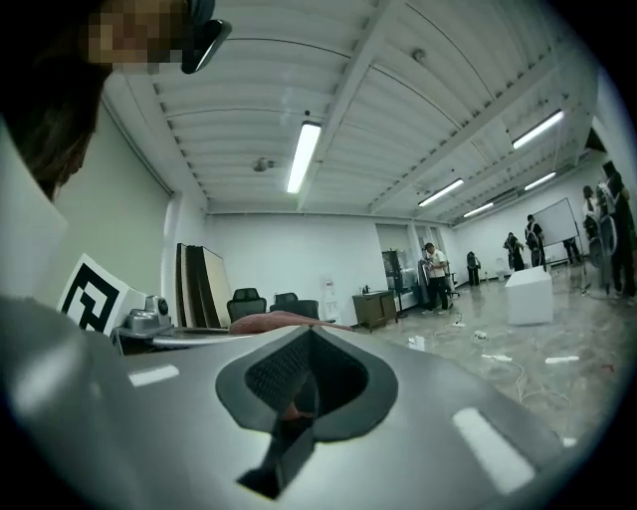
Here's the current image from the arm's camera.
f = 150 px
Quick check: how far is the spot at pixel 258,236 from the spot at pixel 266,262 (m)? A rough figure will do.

0.6

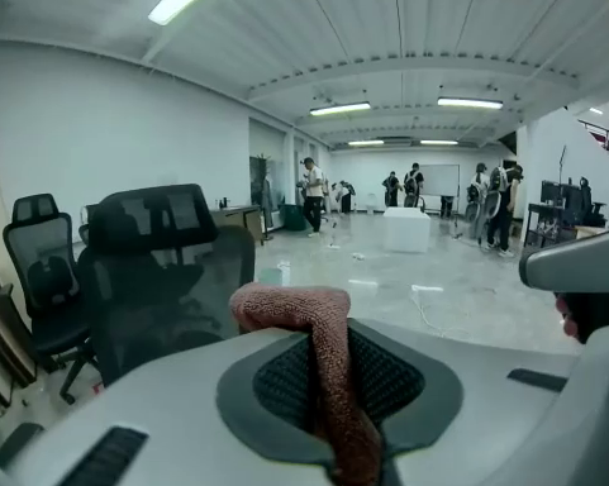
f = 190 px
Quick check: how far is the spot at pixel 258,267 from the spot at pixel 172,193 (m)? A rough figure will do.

2.2

